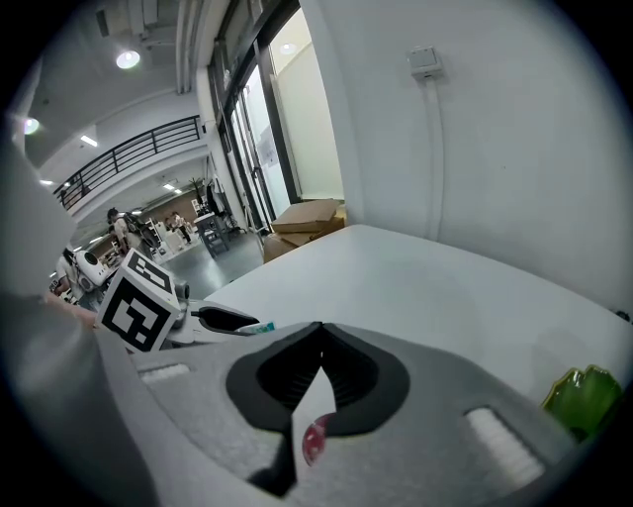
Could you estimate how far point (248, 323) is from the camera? Roughly 20.5 cm.
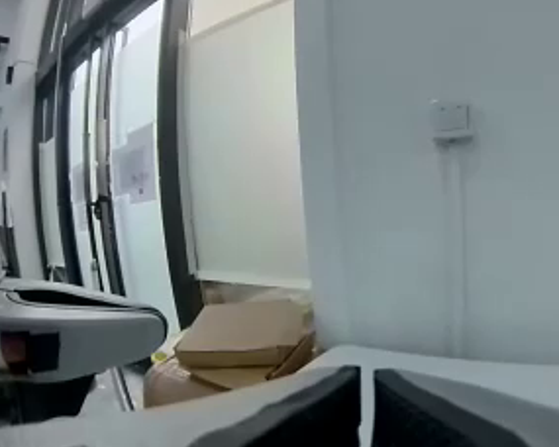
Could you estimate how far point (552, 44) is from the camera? Roughly 38.8 cm.
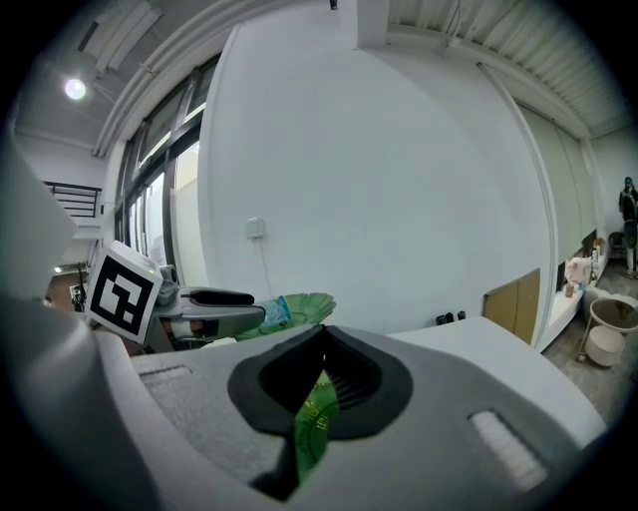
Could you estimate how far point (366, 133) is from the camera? Roughly 57.5 cm.
